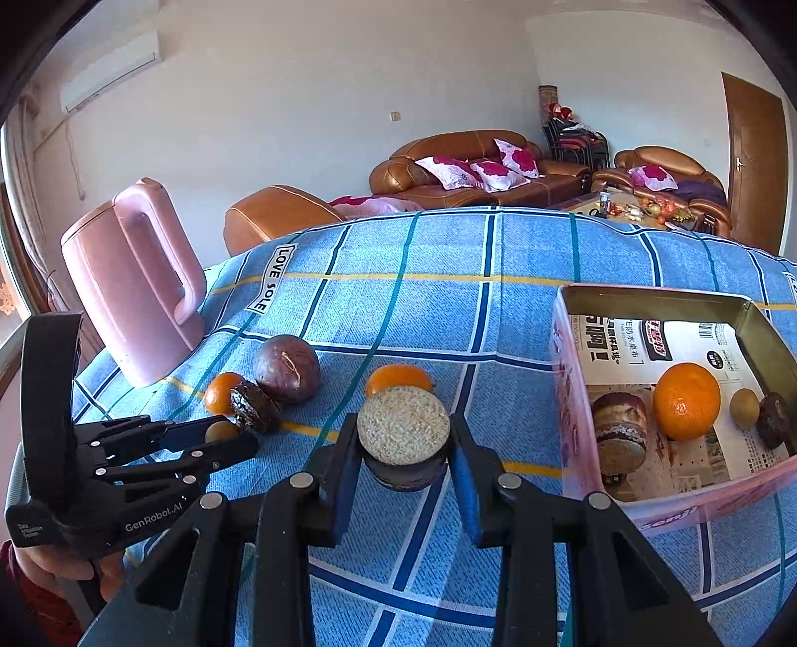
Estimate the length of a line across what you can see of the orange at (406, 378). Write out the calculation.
Physical size ≈ 3.6 cm
Edges: (366, 382), (429, 376)
Apparent size = sqrt((429 - 366)^2 + (382 - 376)^2) = 63 px
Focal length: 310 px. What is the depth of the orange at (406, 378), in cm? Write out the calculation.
Depth = focal length * physical size / apparent size = 310 * 3.6 / 63 = 17.7 cm
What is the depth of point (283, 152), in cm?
174.7
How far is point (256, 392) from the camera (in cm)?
17.8
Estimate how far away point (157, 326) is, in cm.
26.2
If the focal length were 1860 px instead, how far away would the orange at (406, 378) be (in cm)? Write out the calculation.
Depth = focal length * physical size / apparent size = 1860 * 3.6 / 63 = 106.3 cm
